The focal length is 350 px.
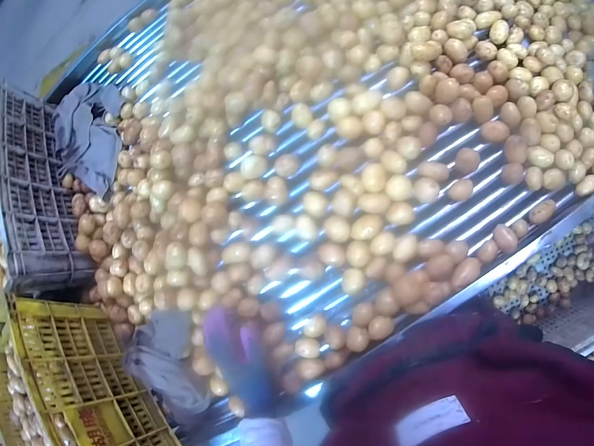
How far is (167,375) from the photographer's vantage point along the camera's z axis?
55.9cm

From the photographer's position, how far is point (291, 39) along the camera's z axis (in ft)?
1.806

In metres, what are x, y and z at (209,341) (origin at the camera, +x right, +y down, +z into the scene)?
(-0.151, 0.189, 0.531)

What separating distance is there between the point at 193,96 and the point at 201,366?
47.8 centimetres

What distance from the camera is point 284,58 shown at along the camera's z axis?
56.0 cm

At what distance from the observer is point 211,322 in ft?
1.699

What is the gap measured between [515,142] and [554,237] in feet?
0.573

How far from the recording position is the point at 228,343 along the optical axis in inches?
19.69

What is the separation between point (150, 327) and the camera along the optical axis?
0.621 m

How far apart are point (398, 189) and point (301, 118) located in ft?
0.679

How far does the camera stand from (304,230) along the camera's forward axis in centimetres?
57.5

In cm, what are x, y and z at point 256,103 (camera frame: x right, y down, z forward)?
(-7.9, -20.9, 59.4)

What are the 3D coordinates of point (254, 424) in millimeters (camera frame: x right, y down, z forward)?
(-78, 289, 442)

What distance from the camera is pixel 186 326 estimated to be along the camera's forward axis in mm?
600

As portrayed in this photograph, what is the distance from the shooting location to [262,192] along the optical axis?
0.589 m
